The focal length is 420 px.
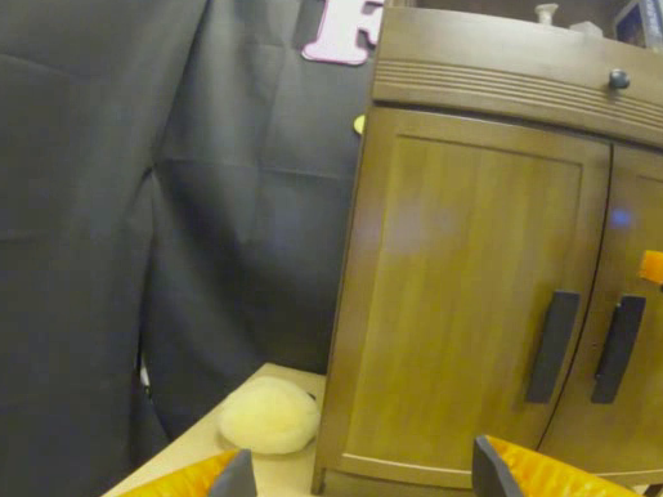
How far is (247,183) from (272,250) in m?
0.203

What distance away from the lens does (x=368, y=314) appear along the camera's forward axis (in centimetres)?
47.1

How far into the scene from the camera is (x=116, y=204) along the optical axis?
0.879m

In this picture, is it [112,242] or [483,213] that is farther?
[112,242]

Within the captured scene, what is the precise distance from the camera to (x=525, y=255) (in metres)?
0.422

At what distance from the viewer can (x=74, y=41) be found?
2.112ft

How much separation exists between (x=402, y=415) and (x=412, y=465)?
0.092 m

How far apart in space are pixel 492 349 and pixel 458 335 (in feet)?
0.149

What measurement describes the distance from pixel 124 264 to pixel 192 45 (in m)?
0.728

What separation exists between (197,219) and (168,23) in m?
0.630

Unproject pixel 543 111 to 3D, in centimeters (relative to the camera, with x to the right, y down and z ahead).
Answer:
(24.6, -18.3, 41.0)

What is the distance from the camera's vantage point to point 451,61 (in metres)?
0.437

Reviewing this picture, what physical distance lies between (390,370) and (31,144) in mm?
781

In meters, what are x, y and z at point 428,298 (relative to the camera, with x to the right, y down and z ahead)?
(0.109, 0.064, 0.453)

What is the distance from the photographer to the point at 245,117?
3.343 ft

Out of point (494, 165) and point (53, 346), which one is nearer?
point (494, 165)

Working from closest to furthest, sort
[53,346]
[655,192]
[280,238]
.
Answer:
[655,192] < [53,346] < [280,238]

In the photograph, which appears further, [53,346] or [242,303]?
[242,303]

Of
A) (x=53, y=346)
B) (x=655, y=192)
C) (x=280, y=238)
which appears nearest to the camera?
(x=655, y=192)

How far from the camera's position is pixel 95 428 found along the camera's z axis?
812 mm

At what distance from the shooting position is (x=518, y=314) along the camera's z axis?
429 mm

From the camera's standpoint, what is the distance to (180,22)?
0.946m

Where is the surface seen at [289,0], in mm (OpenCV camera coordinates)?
(-139, -842, 1022)
